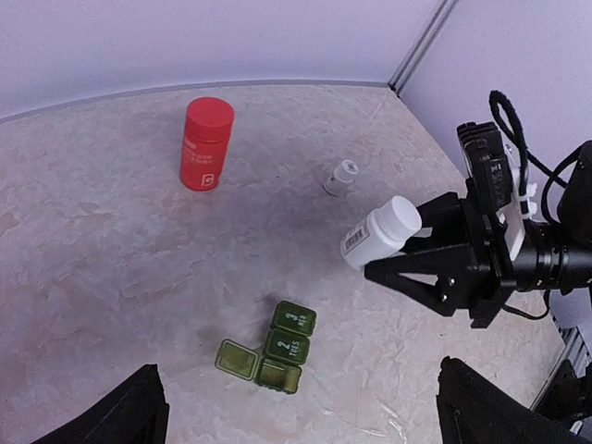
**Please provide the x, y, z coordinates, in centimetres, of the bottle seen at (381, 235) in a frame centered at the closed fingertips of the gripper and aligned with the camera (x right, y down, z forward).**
(5.6, -4.2, 12.2)

